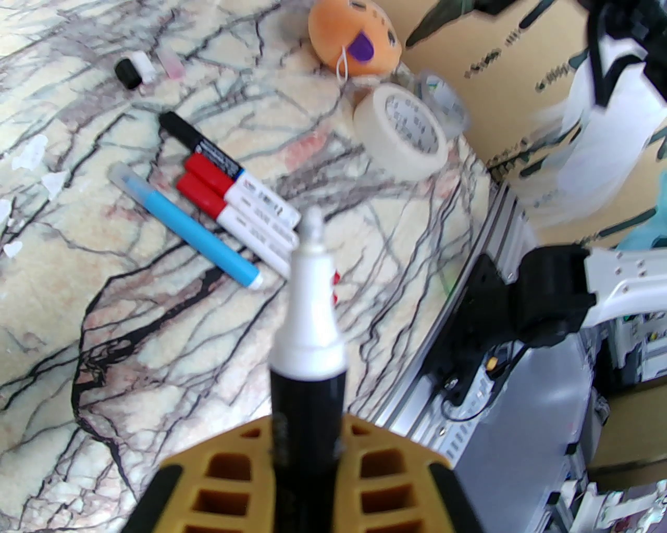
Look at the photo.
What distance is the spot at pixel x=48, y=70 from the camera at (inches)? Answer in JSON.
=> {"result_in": 8}
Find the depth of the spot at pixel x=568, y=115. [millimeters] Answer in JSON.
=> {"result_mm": 383}
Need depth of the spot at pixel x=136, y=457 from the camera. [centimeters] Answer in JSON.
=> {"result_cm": 17}
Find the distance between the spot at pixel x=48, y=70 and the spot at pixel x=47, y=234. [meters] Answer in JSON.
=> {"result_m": 0.16}
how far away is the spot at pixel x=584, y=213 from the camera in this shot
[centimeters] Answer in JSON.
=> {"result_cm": 45}
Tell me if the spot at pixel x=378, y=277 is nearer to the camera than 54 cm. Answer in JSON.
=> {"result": true}
